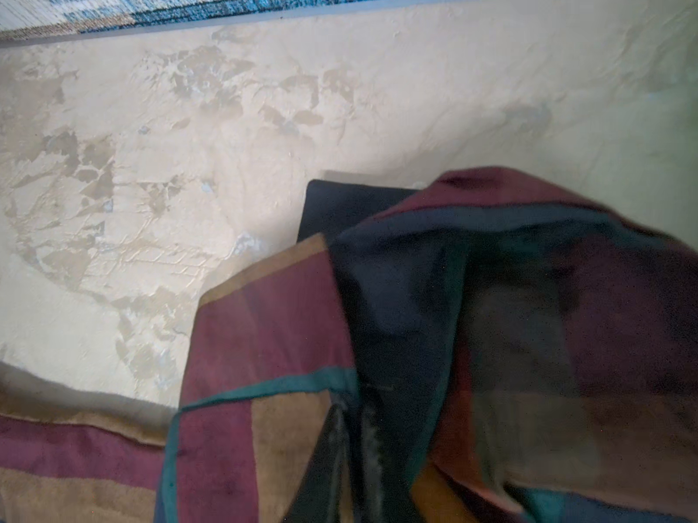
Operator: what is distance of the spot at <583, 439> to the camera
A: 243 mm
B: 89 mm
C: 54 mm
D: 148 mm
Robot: B: 89 mm
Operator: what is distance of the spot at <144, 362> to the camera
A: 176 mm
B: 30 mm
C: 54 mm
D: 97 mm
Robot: A: 176 mm
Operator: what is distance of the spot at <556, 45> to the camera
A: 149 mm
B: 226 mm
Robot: A: 149 mm
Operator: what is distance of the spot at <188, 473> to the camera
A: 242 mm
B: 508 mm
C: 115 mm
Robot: C: 115 mm
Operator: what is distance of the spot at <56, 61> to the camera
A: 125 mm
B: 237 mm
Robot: B: 237 mm
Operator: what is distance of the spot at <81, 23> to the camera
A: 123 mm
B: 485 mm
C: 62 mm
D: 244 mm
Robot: D: 244 mm
